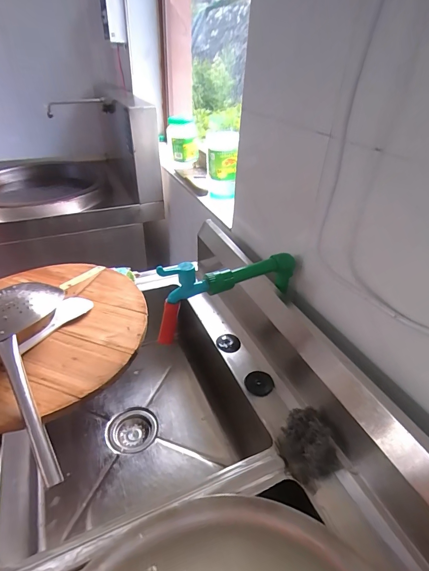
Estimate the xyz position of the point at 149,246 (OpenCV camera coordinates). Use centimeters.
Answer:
(-31.8, -19.1, 161.2)

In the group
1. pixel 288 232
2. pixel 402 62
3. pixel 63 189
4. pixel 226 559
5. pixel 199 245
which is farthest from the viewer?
pixel 63 189

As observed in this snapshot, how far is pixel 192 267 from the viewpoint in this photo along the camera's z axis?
1.744 feet

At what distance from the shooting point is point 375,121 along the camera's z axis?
41.7cm

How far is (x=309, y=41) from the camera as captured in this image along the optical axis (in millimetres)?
664

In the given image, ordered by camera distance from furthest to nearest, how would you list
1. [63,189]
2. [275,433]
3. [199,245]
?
1. [63,189]
2. [199,245]
3. [275,433]

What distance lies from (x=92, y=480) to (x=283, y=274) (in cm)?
56.0

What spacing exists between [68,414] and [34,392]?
0.25m

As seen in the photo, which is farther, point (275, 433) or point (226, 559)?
point (275, 433)

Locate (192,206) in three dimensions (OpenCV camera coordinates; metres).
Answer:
(-0.095, -0.340, 1.433)

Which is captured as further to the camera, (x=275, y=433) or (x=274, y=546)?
(x=275, y=433)

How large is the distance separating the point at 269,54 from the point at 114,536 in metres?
0.85

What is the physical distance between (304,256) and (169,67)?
5.015 ft

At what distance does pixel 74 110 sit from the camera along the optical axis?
169.8 cm

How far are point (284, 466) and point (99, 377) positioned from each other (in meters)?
0.34

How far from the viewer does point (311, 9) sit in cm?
62.6

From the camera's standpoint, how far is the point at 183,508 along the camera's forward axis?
0.45m

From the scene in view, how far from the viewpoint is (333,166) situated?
471 millimetres

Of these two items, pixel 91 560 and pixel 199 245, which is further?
pixel 199 245

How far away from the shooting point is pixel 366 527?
0.46 m

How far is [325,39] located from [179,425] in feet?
2.90

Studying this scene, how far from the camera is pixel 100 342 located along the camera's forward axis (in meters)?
0.66

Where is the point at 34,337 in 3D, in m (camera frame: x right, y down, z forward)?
(-0.358, 0.103, 0.659)
